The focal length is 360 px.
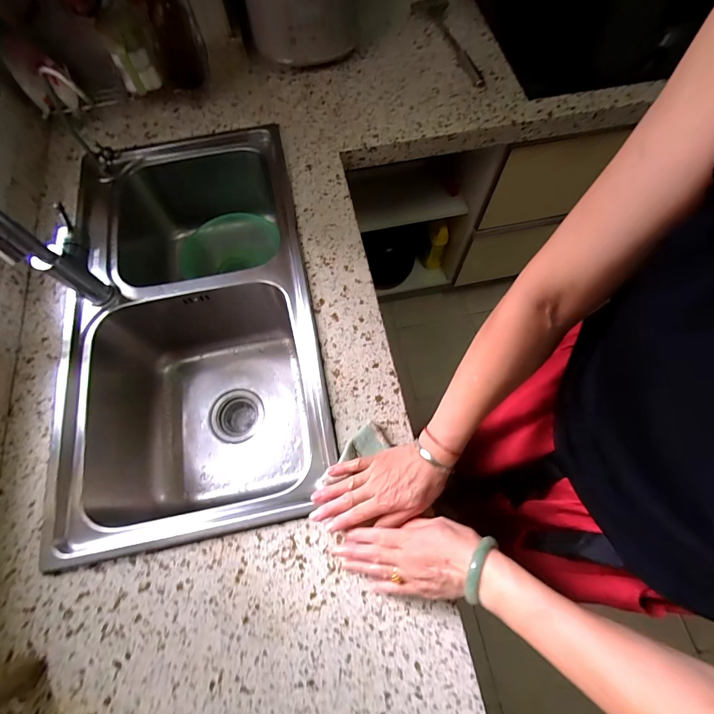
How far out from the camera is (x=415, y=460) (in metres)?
0.44

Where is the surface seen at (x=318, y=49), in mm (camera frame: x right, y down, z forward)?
(-84, -661, 773)

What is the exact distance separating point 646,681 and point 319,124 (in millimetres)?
912

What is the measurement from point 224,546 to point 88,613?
0.18 m

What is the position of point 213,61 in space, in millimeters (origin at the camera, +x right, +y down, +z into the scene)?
(-306, -630, 766)

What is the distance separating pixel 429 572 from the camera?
389 mm

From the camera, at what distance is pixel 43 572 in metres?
0.46

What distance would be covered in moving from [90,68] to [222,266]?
0.44 metres

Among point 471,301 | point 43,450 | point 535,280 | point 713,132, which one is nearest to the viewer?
point 713,132

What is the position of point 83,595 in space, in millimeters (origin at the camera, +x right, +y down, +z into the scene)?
(-343, 299, 450)

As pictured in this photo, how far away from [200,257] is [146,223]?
13.3 cm

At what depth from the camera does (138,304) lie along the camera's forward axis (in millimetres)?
614

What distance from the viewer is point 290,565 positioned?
1.502 ft

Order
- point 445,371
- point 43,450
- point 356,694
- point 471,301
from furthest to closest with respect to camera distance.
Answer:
1. point 471,301
2. point 445,371
3. point 43,450
4. point 356,694

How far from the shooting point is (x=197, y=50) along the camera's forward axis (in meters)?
0.72

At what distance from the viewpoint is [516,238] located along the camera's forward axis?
45.20 inches

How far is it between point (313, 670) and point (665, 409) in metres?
0.46

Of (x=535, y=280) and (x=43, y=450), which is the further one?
(x=43, y=450)

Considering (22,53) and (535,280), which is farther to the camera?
(22,53)

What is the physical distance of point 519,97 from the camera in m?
0.77

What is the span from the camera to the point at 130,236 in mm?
861

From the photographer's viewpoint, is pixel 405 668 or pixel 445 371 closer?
pixel 405 668

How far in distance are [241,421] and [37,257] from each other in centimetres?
44.1
